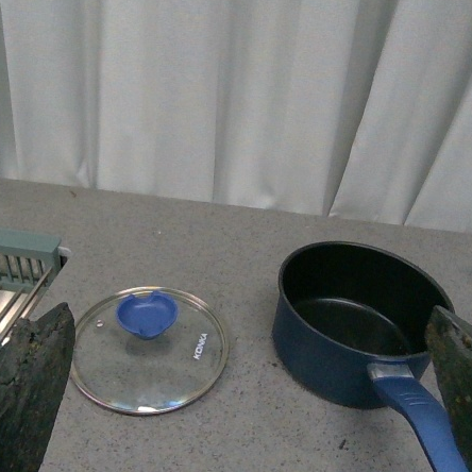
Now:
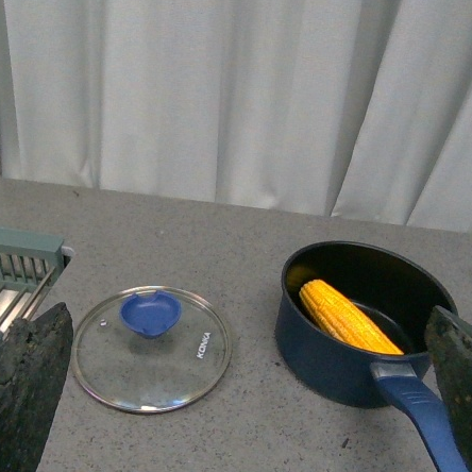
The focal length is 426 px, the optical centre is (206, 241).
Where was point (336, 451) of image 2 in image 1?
[333, 452]
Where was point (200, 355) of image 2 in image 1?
[197, 356]
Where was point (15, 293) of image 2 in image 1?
[11, 294]
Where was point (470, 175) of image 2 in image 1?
[467, 175]
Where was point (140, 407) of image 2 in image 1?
[137, 409]
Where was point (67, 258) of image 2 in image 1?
[64, 259]
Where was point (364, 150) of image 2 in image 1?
[361, 150]
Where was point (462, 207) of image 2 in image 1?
[460, 207]
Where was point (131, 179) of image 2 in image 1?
[128, 179]
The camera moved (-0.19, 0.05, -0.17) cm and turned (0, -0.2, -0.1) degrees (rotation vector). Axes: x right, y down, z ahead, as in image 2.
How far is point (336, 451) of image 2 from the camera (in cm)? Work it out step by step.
Match in image 1: (333, 452)
Lens distortion: small
With the camera's turn undone = (333, 452) rotated by (0, 0.2, 0.1) degrees = (334, 452)
Parallax in x = 334 - 336 = -2 px, too small to triangulate
Depth by eye: about 36.7 cm
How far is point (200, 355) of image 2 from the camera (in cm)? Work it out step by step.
Match in image 1: (197, 356)
Lens distortion: small
With the camera's turn undone = (197, 356) rotated by (0, 0.2, 0.1) degrees = (198, 356)
Parallax in x = 198 - 200 = -2 px, too small to triangulate
Depth by eye: about 44.8 cm
